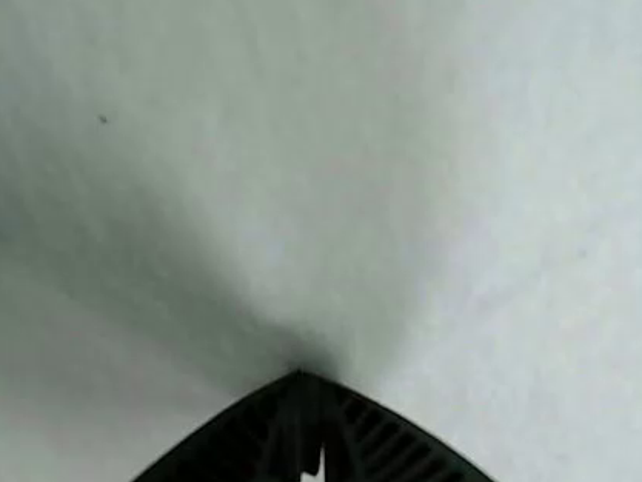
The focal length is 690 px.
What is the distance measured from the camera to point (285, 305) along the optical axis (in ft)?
0.445

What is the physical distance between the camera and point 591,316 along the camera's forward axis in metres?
0.138

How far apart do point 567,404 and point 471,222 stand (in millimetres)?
52

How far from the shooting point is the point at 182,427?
15.0 cm

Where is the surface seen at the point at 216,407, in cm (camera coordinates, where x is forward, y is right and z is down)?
(14.8, -2.2, 3.5)

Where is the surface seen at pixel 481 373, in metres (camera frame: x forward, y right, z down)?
(0.145, 0.034, 0.028)

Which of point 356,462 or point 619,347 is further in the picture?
point 619,347

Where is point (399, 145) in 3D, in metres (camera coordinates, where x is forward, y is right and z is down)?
(0.121, 0.014, -0.016)

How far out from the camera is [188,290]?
0.134m

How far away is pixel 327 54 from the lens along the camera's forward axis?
0.373 feet

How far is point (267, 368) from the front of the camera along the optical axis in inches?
5.59

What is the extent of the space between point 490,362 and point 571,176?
1.69 inches

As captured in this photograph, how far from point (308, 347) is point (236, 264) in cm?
2.4

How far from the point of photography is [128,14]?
0.364ft

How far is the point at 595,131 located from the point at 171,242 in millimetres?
78

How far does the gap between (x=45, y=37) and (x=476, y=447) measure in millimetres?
118

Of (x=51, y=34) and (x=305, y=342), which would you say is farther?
(x=305, y=342)

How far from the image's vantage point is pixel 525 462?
15.7 cm

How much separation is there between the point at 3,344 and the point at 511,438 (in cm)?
10.9

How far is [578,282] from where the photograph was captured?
13.4 cm
